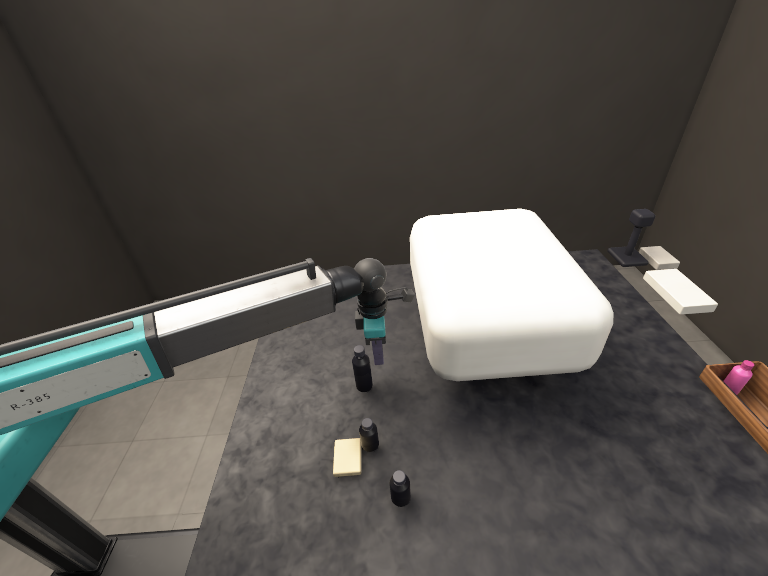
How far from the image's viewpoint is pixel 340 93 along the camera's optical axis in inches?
76.07

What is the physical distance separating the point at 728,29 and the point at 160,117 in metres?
2.84

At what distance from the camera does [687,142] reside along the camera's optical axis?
2.11 meters

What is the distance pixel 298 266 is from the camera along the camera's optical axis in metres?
0.72

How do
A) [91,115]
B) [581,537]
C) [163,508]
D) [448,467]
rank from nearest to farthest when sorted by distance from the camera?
1. [581,537]
2. [448,467]
3. [163,508]
4. [91,115]

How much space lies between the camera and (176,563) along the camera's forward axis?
1.14 meters

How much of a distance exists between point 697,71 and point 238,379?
2881mm

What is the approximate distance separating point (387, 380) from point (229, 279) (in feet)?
6.33

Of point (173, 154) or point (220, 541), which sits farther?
point (173, 154)

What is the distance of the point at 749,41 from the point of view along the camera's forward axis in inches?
67.90

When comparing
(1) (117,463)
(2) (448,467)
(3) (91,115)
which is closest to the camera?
(2) (448,467)

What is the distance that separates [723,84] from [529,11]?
1.04 metres

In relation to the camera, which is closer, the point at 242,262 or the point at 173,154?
the point at 173,154

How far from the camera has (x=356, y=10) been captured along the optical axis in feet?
5.68

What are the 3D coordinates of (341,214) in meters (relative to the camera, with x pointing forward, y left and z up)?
(2.334, 0.262, 0.453)

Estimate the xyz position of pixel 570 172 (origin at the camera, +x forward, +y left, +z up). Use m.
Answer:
(2.237, -1.101, 0.682)

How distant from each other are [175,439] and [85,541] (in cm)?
69.7

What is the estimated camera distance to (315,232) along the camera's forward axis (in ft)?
7.88

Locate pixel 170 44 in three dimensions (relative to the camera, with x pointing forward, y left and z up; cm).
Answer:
(177.7, 100.1, 114.2)

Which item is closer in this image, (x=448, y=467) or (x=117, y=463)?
(x=448, y=467)

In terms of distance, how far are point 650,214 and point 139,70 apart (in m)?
2.32

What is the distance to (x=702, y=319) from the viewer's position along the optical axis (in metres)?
2.10

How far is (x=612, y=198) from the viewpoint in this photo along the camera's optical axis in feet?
7.71
